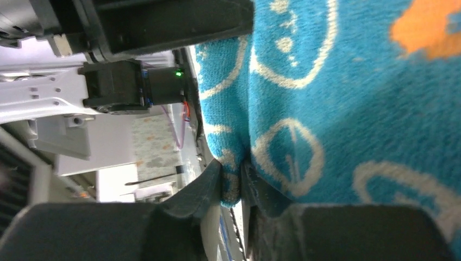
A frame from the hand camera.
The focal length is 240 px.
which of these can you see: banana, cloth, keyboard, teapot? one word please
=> cloth
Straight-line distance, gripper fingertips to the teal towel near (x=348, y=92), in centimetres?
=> Approx. 9.0 centimetres
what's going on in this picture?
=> a black gripper is pinching a piece of patterned blue cloth, with a robot arm and a blurry room in the background.
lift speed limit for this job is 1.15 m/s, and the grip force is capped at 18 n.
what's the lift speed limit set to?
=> the lift speed limit is 1.15 m/s.
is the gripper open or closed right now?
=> closed on some fabric
